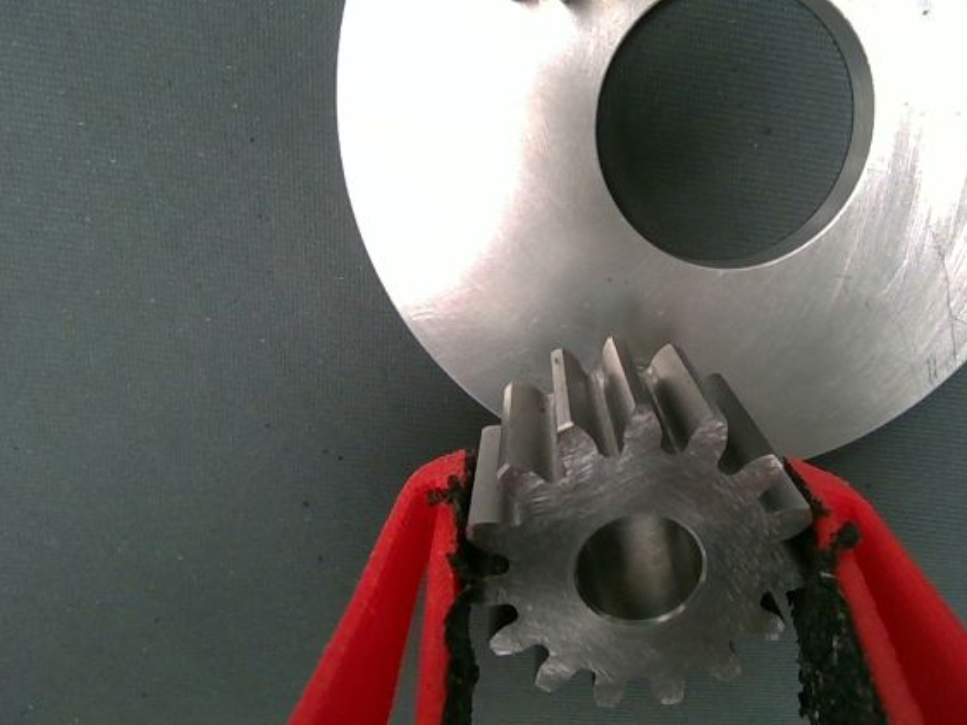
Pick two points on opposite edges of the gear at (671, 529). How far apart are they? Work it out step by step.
Real size ≈ 3.8 cm
Edge pixels: (472, 506), (785, 543)
Size in the image = √((785 - 472)² + (543 - 506)²) = 315 px
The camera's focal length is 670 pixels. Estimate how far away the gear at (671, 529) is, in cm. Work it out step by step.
Depth = focal length · real size / size in the image = 670 · 3.8 / 315 = 8.1 cm
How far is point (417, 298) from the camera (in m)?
0.120
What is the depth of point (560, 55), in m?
0.110
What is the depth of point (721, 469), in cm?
7.8
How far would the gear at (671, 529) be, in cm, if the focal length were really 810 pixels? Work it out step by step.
Depth = focal length · real size / size in the image = 810 · 3.8 / 315 = 9.8 cm
